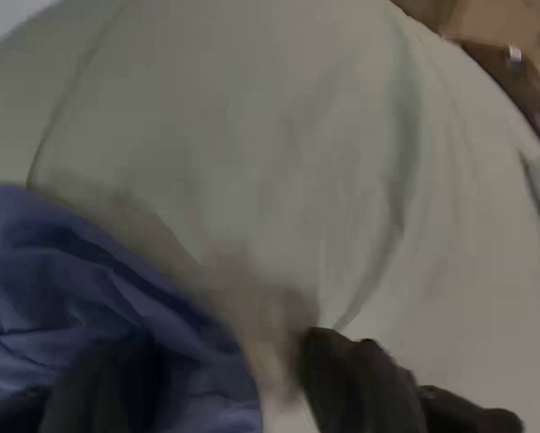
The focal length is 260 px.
Please compute the straight-line distance between pixel (183, 348) and pixel (140, 346). I need it in cm. Digits only. -> 1.6
Please compute the straight-line distance between pixel (368, 269) and pixel (103, 238). I need it in cm. Digits only. -> 10.9
Please compute the straight-line distance between pixel (397, 241) and pixel (41, 51). I need it in cm. Digits only. -> 34.3
From where the camera stands, is pixel (397, 241) or pixel (140, 346) closer? -> pixel (140, 346)
Depth check: which is nearer the camera, pixel (183, 348) or pixel (196, 214)? -> pixel (183, 348)
Which would the camera see as farther away: pixel (41, 51) or pixel (103, 238)? -> pixel (41, 51)
Determine whether pixel (368, 269) is positioned at a distance of less than 30 centimetres from the camera. Return a boolean. -> True
